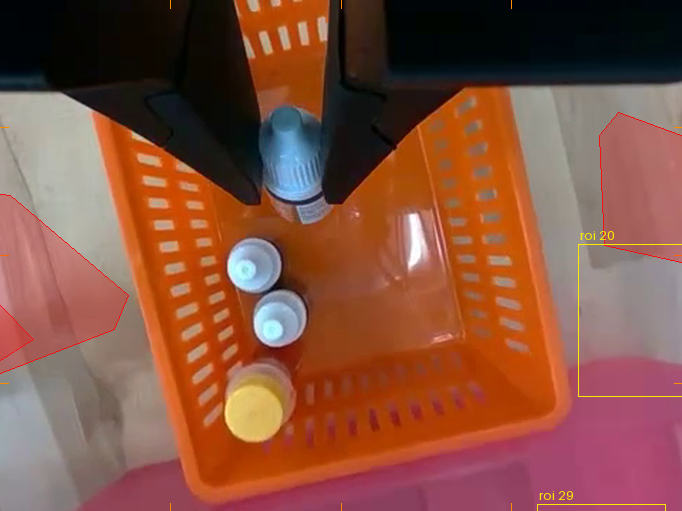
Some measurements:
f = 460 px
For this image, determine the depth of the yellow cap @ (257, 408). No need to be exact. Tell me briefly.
Estimated at 121 millimetres.
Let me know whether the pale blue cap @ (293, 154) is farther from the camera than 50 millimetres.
Yes
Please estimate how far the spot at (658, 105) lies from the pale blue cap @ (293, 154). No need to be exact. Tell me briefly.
169 millimetres
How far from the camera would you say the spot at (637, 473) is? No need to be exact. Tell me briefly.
The spot at (637, 473) sits about 193 millimetres away.
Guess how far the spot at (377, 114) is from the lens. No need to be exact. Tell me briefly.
About 65 millimetres.
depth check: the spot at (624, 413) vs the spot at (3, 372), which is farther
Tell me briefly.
I think the spot at (3, 372).
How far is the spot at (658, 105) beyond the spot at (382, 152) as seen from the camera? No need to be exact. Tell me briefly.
The spot at (658, 105) is 108 millimetres farther back.
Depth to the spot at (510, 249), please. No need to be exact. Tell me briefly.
Maybe 138 millimetres.
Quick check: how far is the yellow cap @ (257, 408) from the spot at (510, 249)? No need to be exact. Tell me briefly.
Looks like 85 millimetres.
